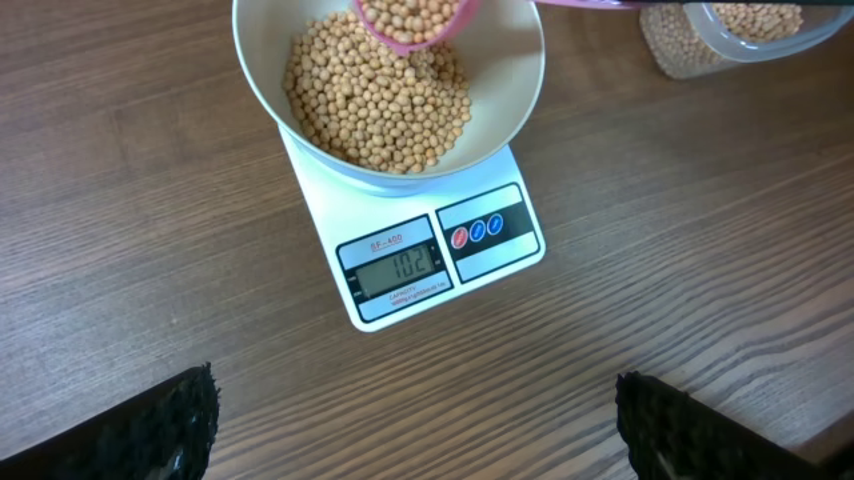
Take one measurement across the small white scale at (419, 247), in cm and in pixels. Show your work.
Real size ≈ 14.9 cm
Edges: (319, 234), (514, 162)
Size in the image = √((514 − 319)² + (234 − 162)²) = 208 px
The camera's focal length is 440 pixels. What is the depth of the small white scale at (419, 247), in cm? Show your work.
Depth = focal length × real size / size in the image = 440 × 14.9 / 208 = 31.5 cm
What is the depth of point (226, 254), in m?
0.289
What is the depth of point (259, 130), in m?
0.308
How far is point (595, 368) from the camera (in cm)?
33.0
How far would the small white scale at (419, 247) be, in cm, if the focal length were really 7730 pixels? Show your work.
Depth = focal length × real size / size in the image = 7730 × 14.9 / 208 = 553.7 cm
